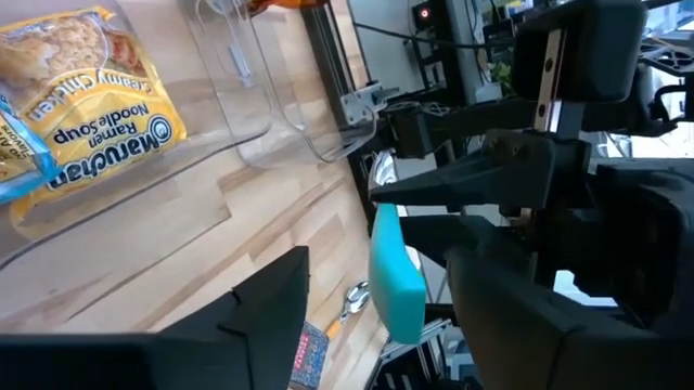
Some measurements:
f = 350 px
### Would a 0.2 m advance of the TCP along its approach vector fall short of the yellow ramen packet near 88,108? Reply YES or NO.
NO

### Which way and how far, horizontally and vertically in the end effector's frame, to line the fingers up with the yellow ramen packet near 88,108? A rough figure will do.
left by 0.18 m, then up by 0.03 m

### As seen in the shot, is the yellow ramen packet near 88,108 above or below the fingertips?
above

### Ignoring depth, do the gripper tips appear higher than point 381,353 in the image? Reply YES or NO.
YES

